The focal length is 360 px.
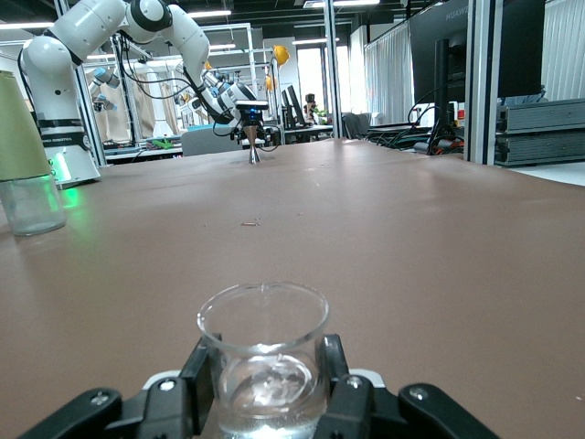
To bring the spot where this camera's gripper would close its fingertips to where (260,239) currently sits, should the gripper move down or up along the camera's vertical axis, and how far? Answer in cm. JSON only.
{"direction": "up", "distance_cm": 3.9}

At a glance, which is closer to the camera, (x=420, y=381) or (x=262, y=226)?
(x=420, y=381)

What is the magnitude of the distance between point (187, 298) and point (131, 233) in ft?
0.81

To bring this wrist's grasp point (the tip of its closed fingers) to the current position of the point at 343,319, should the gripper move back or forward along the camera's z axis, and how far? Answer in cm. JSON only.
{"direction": "forward", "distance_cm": 7.0}

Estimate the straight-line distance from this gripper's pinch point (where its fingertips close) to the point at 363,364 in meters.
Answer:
0.06

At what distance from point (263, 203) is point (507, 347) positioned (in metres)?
0.44

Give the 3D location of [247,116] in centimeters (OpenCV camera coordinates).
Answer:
(-14.7, -32.1, 108.9)

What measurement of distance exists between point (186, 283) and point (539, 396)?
25.9 centimetres

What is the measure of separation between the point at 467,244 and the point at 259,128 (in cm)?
89.1

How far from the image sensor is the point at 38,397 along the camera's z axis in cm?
19.0

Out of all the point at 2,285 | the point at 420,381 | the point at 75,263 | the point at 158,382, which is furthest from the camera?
the point at 75,263

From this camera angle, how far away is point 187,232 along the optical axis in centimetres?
46.0

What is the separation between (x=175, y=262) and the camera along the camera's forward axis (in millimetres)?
365

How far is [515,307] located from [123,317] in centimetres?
27.3

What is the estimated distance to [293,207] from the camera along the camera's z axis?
0.53 m

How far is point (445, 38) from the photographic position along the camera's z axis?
1105 mm

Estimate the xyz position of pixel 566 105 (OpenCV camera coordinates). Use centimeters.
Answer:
(53.2, -22.6, 68.7)

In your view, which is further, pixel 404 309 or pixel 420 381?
pixel 404 309

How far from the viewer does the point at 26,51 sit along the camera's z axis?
90.4cm

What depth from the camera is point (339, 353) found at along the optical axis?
0.449 feet

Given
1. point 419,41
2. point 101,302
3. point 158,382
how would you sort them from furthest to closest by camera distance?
1. point 419,41
2. point 101,302
3. point 158,382

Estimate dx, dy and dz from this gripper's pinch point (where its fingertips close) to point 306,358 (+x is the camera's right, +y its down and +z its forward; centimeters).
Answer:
(1.5, -1.0, -3.4)

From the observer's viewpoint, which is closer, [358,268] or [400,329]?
[400,329]

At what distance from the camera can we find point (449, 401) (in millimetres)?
103

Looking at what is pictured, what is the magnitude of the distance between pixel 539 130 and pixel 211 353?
0.80 m

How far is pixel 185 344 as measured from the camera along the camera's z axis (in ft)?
0.73

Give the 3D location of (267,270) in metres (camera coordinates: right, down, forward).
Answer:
(-0.025, 0.045, 0.322)
